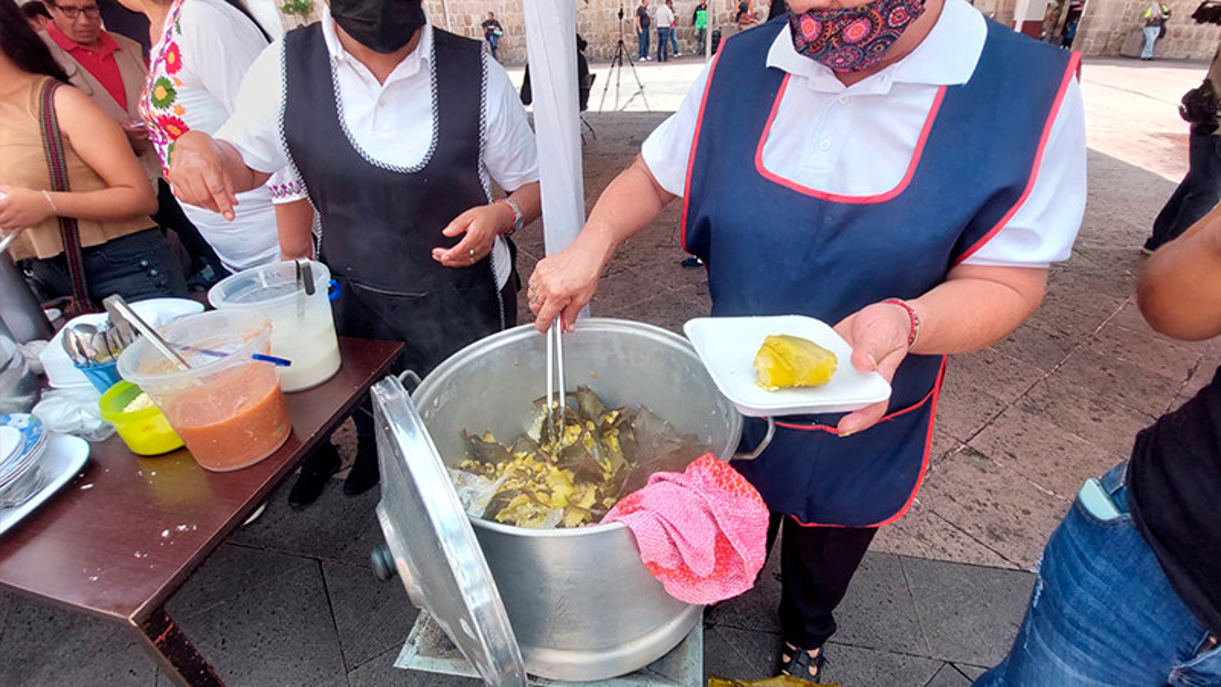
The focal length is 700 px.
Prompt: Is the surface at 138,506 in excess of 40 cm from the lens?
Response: yes

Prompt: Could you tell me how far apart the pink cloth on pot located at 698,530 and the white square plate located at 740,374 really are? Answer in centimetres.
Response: about 17.8 cm

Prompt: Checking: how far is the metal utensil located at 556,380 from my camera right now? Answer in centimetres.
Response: about 106.1 cm

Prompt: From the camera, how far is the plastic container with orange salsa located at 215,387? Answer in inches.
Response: about 36.4 in

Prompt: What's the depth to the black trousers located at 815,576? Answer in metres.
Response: about 1.207 m

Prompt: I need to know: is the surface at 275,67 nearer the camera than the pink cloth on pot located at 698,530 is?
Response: no

